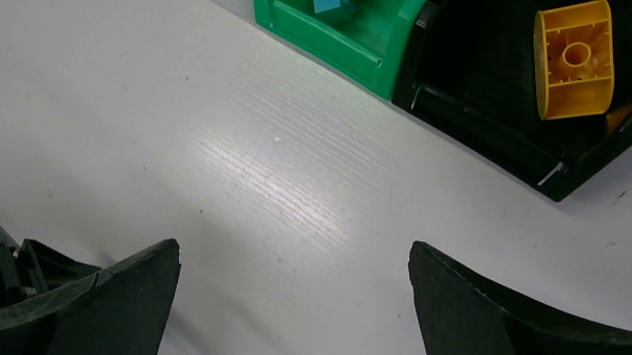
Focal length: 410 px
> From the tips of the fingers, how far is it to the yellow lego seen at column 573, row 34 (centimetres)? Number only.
20.1
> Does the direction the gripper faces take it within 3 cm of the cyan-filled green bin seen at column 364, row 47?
No
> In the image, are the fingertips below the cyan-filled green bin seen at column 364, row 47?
Yes
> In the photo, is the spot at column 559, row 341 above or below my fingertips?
Below
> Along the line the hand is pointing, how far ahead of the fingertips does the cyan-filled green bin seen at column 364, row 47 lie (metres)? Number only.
0.165
